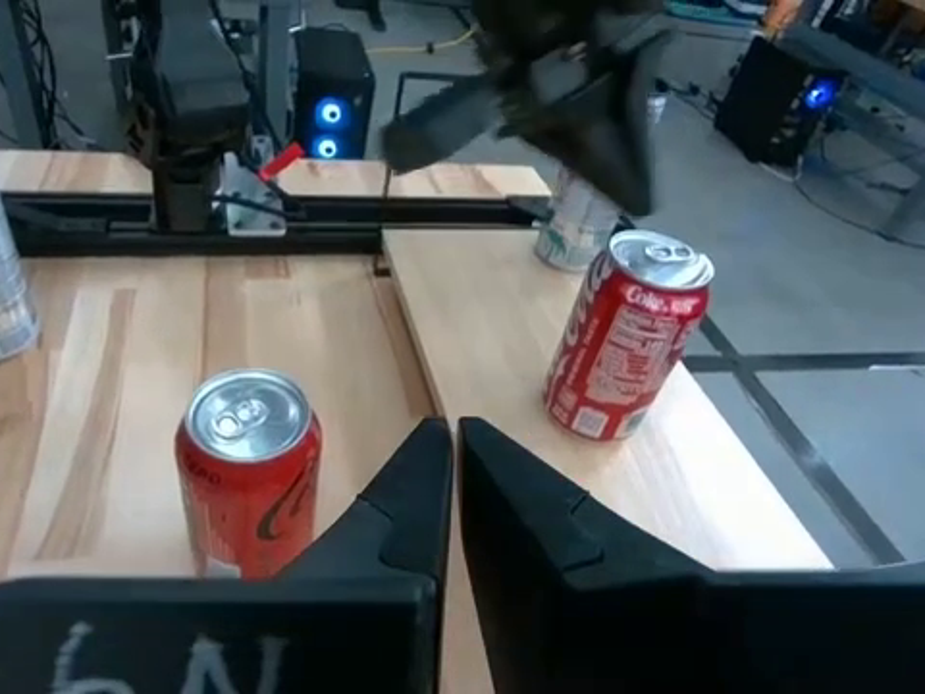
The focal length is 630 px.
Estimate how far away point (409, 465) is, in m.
0.085
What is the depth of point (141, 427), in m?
0.412
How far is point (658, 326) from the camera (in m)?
0.328
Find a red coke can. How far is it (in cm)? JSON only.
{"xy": [642, 301], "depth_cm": 32.2}
